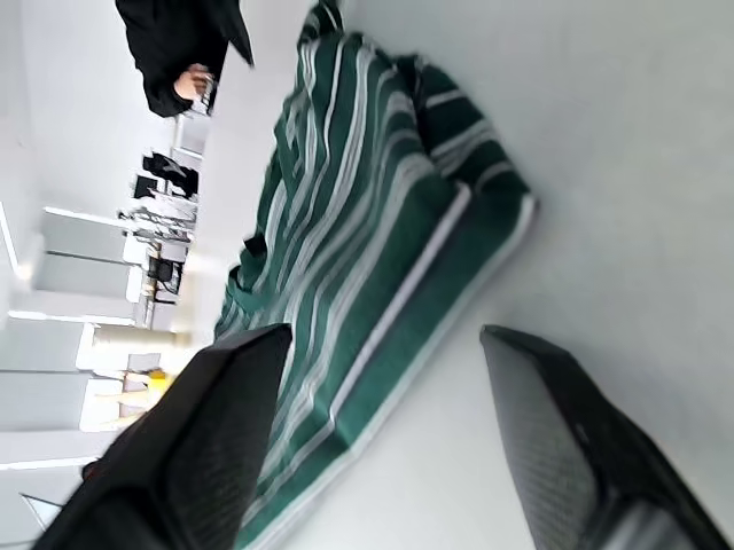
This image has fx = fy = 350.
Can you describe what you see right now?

My two dark gripper fingers are over a pale surface where a green fabric item with white stripes lies, with a person in dark clothing and a bright room with furniture in the background.

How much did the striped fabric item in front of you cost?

I can't tell what it cost from the photo.

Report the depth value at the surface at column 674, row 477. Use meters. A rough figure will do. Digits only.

0.06

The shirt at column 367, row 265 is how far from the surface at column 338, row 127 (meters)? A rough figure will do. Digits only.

0.10

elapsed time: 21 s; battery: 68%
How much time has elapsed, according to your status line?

The elapsed time is 21 s.

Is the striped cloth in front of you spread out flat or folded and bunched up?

The striped cloth is partly folded and bunched up.

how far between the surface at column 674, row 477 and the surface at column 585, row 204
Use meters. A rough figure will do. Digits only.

0.07

